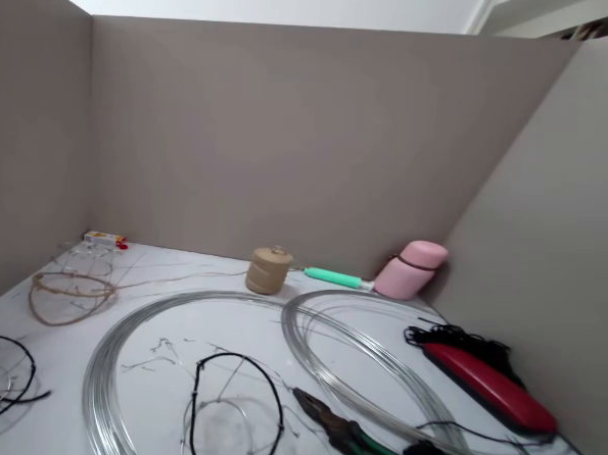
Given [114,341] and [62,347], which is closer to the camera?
[62,347]

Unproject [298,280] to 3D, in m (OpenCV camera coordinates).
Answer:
(-0.016, 0.158, 0.777)

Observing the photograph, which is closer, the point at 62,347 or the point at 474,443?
the point at 62,347

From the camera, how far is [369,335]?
0.630 m

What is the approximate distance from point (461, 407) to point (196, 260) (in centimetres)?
52.4

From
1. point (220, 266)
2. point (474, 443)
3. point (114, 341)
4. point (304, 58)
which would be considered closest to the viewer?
point (114, 341)

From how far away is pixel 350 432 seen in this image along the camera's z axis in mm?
393

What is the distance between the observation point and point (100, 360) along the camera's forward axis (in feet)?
1.179

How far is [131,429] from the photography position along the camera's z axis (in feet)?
0.983

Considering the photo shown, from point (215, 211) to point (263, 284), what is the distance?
1.975 ft

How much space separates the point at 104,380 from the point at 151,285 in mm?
262

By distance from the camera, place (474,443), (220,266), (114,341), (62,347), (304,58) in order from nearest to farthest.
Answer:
(62,347) < (114,341) < (474,443) < (220,266) < (304,58)

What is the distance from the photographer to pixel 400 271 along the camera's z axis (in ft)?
2.600

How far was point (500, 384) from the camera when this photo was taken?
573 millimetres

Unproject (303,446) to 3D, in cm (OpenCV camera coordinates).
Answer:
(-0.2, 31.3, 36.8)

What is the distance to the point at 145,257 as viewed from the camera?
26.97 inches

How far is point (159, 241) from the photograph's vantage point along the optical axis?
911 millimetres

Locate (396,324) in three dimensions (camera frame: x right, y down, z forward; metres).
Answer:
(0.153, 0.237, 0.697)

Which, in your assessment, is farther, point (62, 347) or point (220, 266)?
point (220, 266)

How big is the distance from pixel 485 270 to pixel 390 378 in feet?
1.042

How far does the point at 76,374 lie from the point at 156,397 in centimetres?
10.6

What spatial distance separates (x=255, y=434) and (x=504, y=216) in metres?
0.624

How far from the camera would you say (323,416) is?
0.407m
